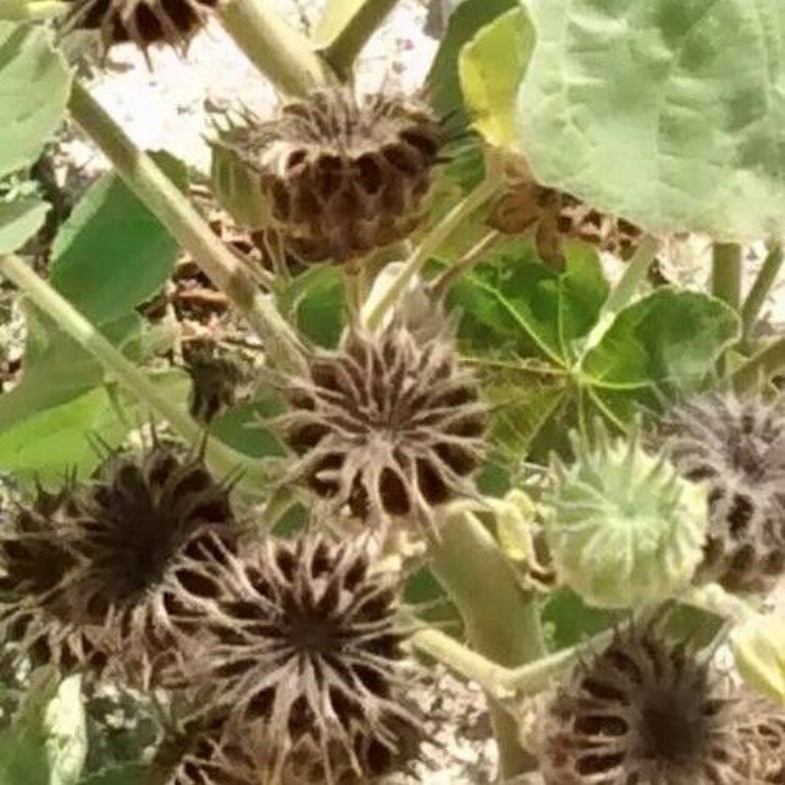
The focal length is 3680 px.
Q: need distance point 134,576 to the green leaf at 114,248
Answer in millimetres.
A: 111 millimetres
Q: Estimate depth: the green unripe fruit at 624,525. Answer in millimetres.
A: 385 millimetres
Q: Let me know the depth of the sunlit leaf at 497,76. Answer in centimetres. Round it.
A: 42 centimetres
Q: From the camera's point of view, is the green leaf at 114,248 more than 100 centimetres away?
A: No
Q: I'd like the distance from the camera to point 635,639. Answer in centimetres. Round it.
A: 39 centimetres
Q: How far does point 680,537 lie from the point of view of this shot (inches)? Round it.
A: 15 inches
